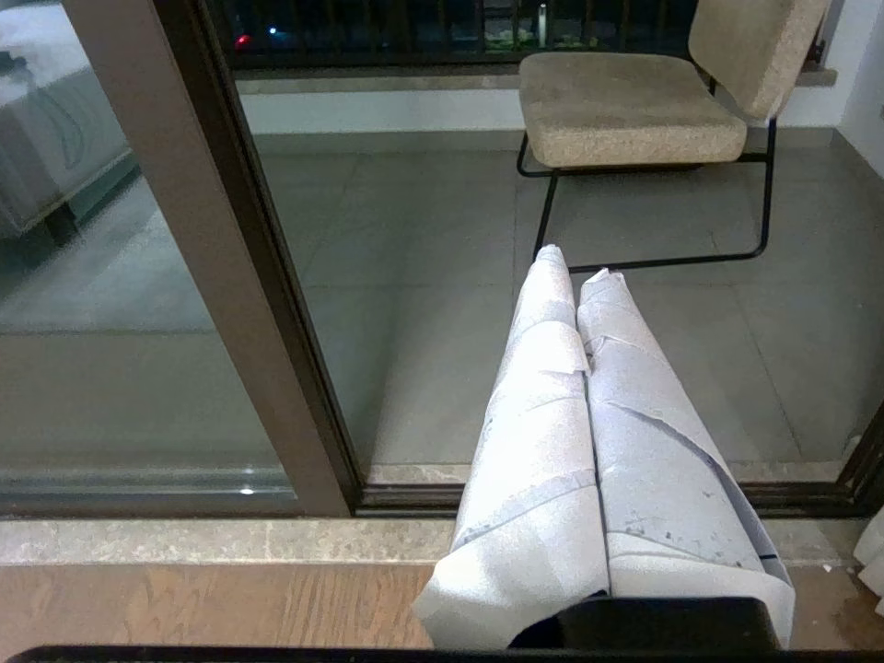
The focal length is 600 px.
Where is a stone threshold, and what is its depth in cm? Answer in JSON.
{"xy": [303, 540], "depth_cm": 104.1}
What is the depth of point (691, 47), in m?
1.771
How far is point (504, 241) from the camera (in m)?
1.762
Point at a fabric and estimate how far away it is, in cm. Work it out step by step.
Position in the image: (622, 109)
Endpoints: (522, 110), (726, 110)
Span in pixels = 726 − 522 = 204 px
True span ≈ 51.6 cm
Distance from the camera = focal length × true span / span in pixels = 600 × 51.6 / 204 = 151.8 cm
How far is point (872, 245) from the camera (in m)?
1.690
